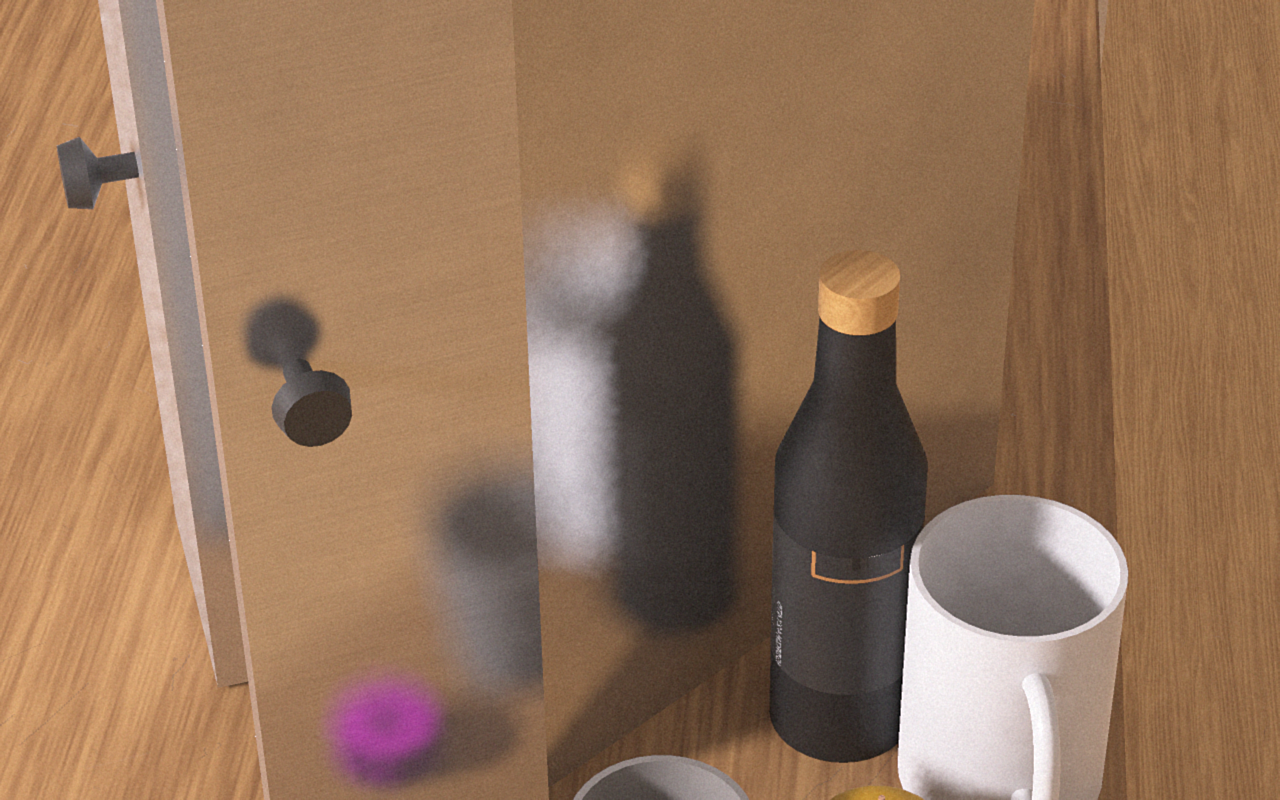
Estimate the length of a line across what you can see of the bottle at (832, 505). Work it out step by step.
Physical size ≈ 5.8 cm
Endpoints: (774, 503), (924, 509)
Size in the image = √((924 - 774)² + (509 - 503)²) = 150 px
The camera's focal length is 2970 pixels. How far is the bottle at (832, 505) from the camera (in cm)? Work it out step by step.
Depth = focal length × physical size / size in the image = 2970 × 5.8 / 150 = 114.8 cm
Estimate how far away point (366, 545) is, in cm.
108.8
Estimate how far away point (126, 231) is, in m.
1.52
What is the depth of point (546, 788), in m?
1.20
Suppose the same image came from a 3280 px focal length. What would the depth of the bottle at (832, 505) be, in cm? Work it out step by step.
Depth = focal length × physical size / size in the image = 3280 × 5.8 / 150 = 126.8 cm
